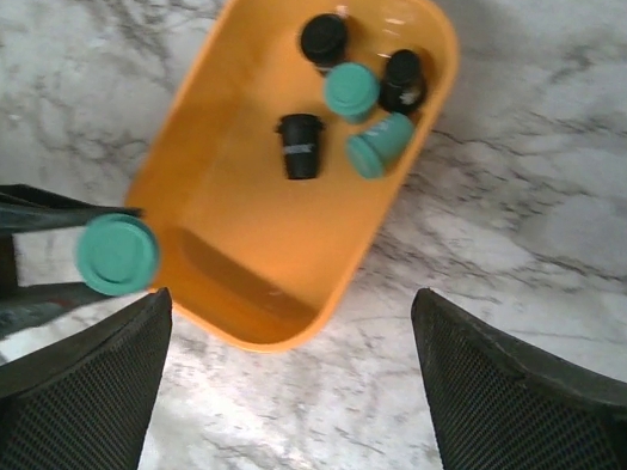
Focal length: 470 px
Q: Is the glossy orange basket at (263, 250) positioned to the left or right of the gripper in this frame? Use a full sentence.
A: Aligning the TCP with the glossy orange basket at (263, 250) requires a shift to the left.
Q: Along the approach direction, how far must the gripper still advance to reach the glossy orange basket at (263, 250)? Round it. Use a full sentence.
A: Depth-wise, along the approach, the glossy orange basket at (263, 250) lies in front of the fingers by 14 cm.
